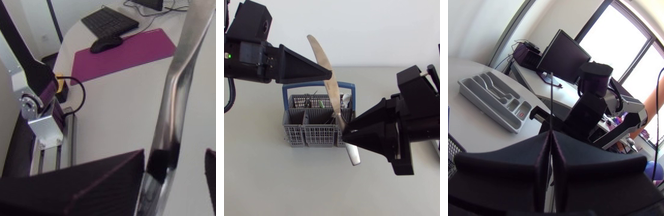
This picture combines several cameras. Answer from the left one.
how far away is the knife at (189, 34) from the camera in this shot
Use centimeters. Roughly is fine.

I'd say 9 centimeters.

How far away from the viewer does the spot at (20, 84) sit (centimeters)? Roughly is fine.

Maybe 41 centimeters.

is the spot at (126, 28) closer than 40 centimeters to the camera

No

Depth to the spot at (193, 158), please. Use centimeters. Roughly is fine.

39 centimeters from the camera.

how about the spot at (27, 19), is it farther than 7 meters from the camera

No

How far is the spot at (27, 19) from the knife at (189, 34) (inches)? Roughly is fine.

Roughly 118 inches in a straight line.

